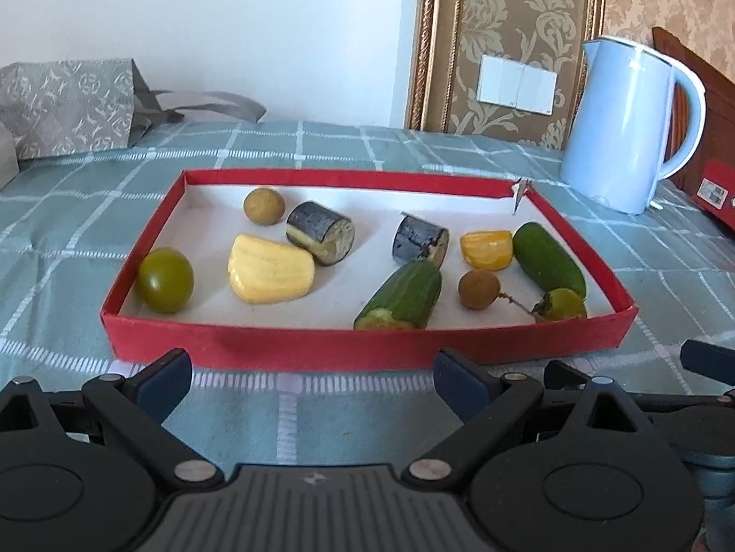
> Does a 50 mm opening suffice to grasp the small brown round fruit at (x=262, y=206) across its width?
yes
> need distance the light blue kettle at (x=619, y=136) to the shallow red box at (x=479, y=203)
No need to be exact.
276 mm
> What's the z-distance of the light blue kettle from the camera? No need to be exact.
398 mm
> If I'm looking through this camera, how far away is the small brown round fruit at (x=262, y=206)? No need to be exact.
299 mm
